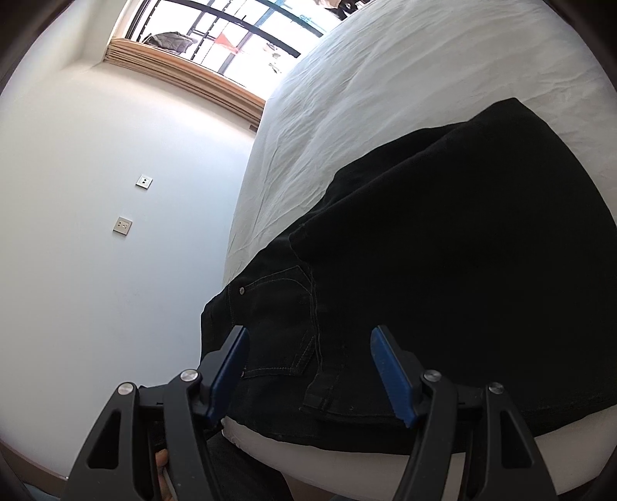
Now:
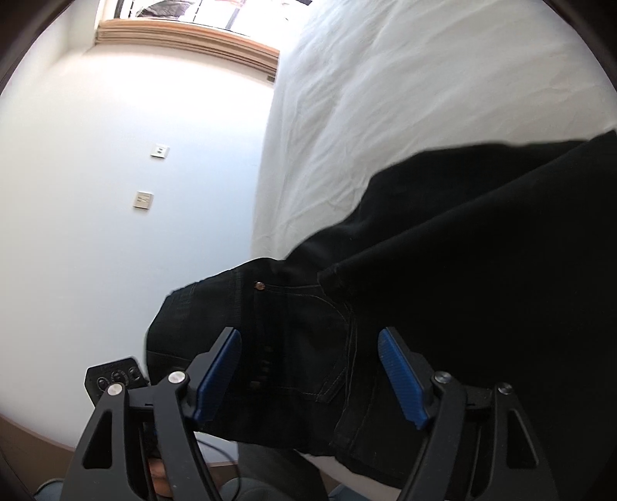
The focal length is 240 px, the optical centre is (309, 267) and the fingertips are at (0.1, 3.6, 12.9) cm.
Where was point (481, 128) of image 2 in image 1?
[416, 128]
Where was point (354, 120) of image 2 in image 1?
[325, 145]
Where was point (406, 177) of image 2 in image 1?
[362, 167]
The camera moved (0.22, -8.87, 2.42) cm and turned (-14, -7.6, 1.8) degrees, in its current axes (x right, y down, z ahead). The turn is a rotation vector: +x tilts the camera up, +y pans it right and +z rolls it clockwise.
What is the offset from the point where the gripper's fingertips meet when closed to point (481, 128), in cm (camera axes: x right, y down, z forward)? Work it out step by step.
In image 1: (416, 128)
Lens distortion: significant, but it mostly cancels in the depth
Without the rotation = (416, 128) rotated by (14, 7.6, -1.8) degrees = (479, 12)
Shift in y = 12 - 128 = -116 px
Pixels from centre = 12 - 267 = -255 px
Depth = (focal length * move down - pixels from centre * move ahead) / shift = (240 * (-8.87) - (-255) * 2.42) / (-116) = (-2128.8 - (-617.1)) / (-116) = -1511.7 / (-116) = 13.0 cm
Right of the camera ≈ 13.8 cm
Down from the camera ≈ -11.1 cm
From the fingertips = (right, down, depth) - fingertips = (13.8, -11.1, 13.0) - (0.1, 3.6, 12.9) = (13.7, -14.7, 0.1) cm
Is that point where the fingertips would close? no
